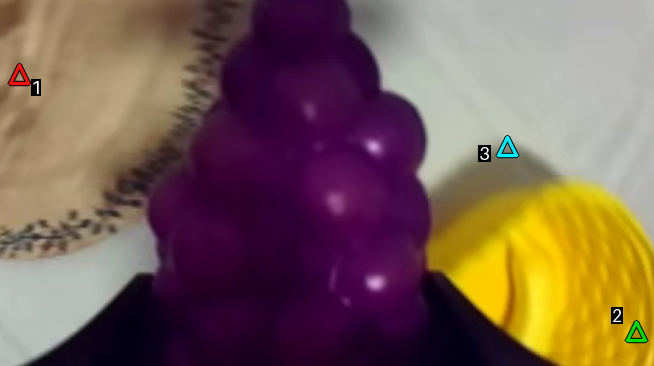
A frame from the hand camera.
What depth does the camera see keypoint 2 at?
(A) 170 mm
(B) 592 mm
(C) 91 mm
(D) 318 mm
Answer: (D) 318 mm
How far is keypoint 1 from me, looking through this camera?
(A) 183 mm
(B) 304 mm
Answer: (B) 304 mm
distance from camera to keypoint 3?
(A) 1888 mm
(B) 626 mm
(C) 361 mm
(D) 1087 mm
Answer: (C) 361 mm
